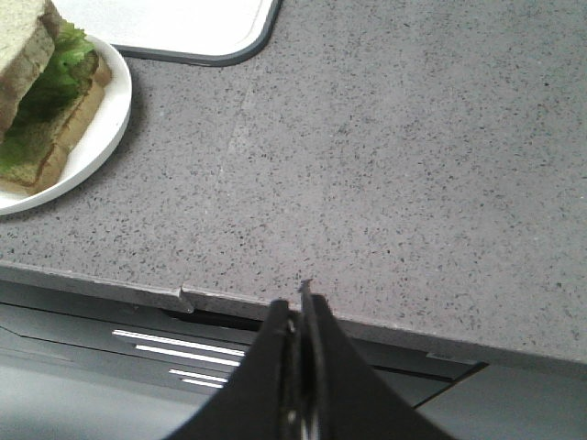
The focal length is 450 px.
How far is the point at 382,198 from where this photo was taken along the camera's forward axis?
0.31 meters

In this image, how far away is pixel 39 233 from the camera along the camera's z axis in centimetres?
31.1

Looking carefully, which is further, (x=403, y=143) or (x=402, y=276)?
(x=403, y=143)

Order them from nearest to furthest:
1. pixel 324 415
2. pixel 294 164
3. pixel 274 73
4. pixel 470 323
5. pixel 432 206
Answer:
pixel 324 415
pixel 470 323
pixel 432 206
pixel 294 164
pixel 274 73

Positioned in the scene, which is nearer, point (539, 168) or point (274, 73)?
point (539, 168)

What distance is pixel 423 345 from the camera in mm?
278

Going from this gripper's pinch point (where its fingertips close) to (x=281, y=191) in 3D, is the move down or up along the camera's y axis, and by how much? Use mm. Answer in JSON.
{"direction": "up", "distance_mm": 45}

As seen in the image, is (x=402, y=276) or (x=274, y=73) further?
(x=274, y=73)

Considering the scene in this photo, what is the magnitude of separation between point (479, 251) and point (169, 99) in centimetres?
26.0

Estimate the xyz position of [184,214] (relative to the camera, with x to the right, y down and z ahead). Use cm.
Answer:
(-7.3, 0.4, 31.4)

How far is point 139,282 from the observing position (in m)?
0.29

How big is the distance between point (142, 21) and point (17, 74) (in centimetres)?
15.3

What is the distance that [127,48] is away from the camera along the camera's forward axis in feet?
1.28

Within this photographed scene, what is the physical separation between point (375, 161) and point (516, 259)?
0.11 metres

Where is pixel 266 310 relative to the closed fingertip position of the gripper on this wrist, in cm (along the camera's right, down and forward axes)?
(-1.8, 3.2, 16.9)

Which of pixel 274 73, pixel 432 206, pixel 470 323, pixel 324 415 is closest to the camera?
pixel 324 415

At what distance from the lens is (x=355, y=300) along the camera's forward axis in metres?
0.28

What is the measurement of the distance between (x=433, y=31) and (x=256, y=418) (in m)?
0.40

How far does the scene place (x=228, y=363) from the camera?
1.990ft

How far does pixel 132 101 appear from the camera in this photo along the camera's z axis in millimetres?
369

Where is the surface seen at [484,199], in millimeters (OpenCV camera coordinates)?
(133, -7, 311)

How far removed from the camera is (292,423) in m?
0.08

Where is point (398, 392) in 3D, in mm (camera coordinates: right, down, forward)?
(131, 223, 553)

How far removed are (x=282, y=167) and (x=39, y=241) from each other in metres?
0.17

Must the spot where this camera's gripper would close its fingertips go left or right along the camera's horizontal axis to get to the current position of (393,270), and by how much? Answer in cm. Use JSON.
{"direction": "right", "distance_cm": 6.2}

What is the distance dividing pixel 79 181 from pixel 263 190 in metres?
0.13

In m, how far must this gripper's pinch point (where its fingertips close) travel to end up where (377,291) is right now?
0.17
